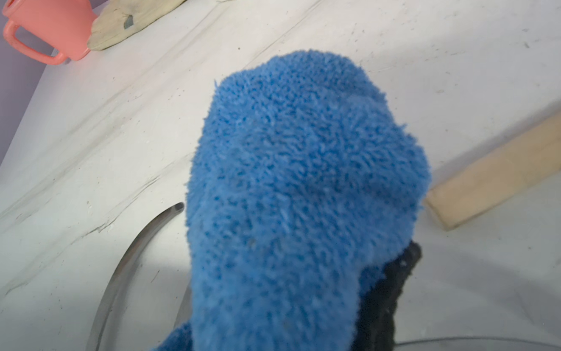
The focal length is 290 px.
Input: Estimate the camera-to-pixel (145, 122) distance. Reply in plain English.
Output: Maybe 34.7 cm.
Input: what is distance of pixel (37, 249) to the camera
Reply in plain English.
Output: 36.3 cm, roughly.
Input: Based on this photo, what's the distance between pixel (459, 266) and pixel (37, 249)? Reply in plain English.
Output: approx 46.1 cm
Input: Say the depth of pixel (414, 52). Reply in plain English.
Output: The camera is 21.9 cm from pixel (414, 52).
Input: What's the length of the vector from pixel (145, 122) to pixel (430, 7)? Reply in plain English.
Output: The distance is about 32.2 cm.
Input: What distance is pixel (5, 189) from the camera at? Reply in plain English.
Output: I'd estimate 46.6 cm.
